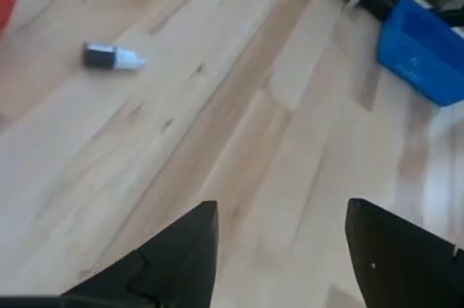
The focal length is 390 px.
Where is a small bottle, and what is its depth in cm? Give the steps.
Position in the image: (106, 57)
Opposite edges: (83, 54), (146, 61)
Span in the image = √((146 - 83)² + (61 - 54)²) = 63 px
Physical span ≈ 5.0 cm
Distance = focal length · physical span / span in the image = 390 · 5.0 / 63 = 31.0 cm
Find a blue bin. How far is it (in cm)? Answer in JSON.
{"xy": [427, 54], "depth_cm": 50.6}
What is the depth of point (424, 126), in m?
0.516
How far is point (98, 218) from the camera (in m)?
0.259
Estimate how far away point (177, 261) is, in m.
0.069
